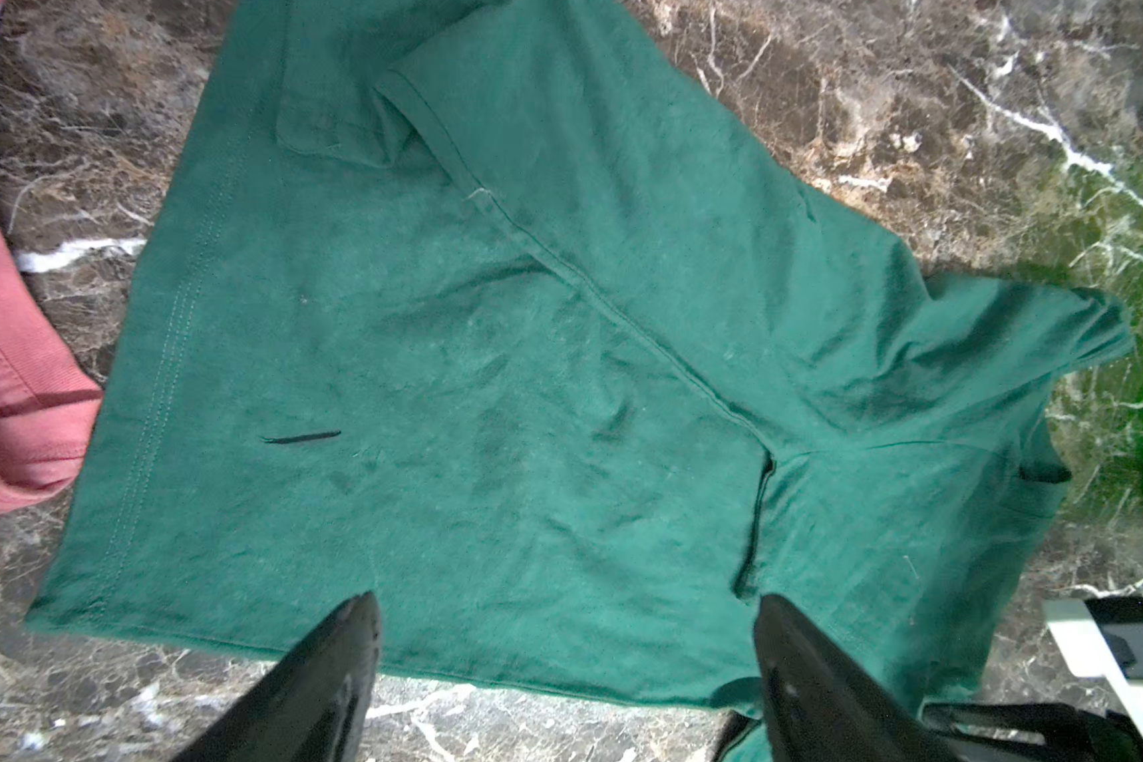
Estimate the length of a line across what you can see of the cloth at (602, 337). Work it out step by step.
Physical size ≈ 57.6 cm
Edge pixels: (134, 278), (1047, 394)
Apparent size = sqrt((1047 - 134)^2 + (394 - 278)^2) = 920 px
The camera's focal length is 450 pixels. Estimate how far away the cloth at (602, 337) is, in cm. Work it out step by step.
Depth = focal length * physical size / apparent size = 450 * 57.6 / 920 = 28.2 cm
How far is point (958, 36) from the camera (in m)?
0.316
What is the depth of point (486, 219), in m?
0.232
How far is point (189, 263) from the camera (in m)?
0.199
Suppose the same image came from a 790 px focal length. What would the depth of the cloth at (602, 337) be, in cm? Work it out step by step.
Depth = focal length * physical size / apparent size = 790 * 57.6 / 920 = 49.5 cm
